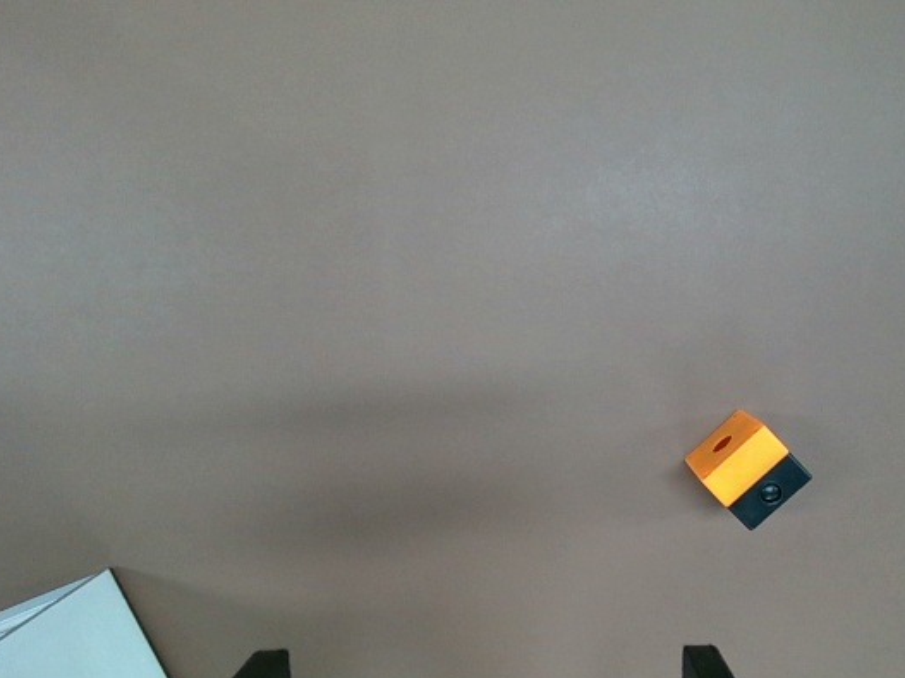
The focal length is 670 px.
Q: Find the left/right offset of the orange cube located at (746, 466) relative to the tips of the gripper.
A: Right: 0.198 meters
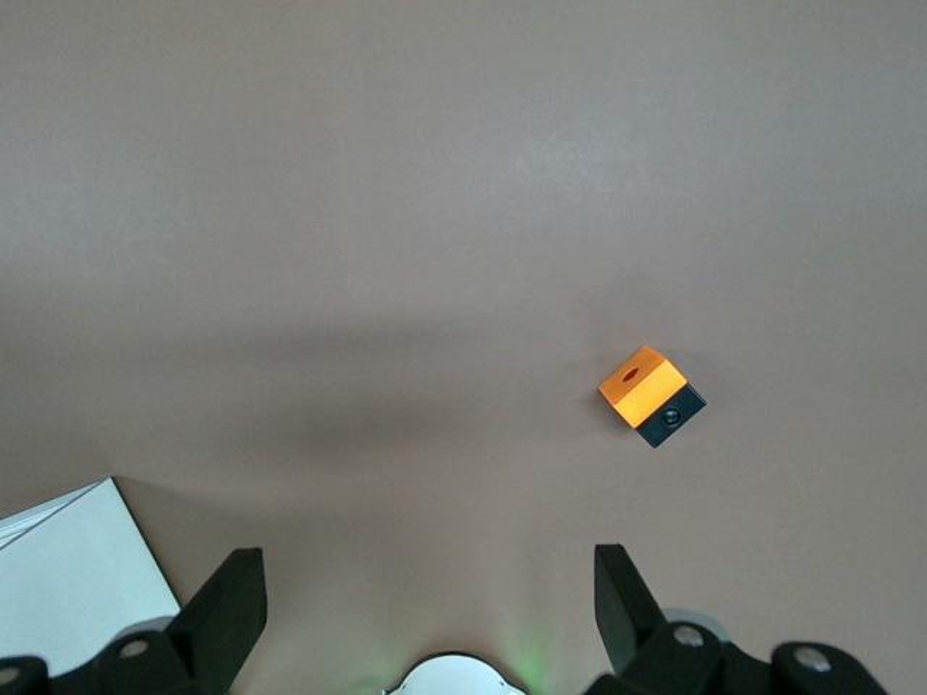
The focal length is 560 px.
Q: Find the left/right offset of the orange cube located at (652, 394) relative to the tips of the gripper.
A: Right: 0.201 meters
